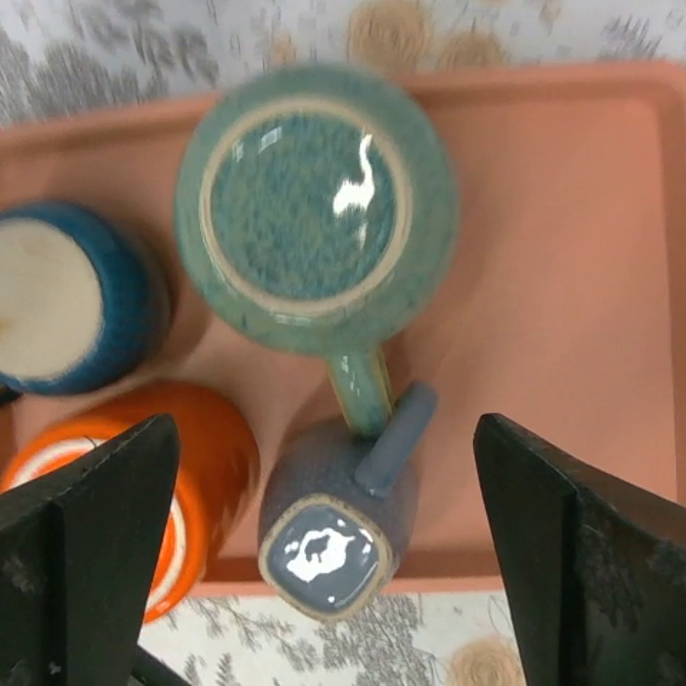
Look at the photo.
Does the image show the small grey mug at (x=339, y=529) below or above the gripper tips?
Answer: In the image, the small grey mug at (x=339, y=529) is below the gripper tips.
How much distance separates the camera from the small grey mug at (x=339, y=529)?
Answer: About 21.2 centimeters.
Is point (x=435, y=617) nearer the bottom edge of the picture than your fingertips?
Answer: Yes.
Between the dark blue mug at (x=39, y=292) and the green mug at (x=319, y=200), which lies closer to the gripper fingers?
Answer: the green mug
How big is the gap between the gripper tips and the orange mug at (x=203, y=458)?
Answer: 10.0 centimeters, roughly.
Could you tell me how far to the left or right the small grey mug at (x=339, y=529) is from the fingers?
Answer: Just about 0.4 centimeters to the right.
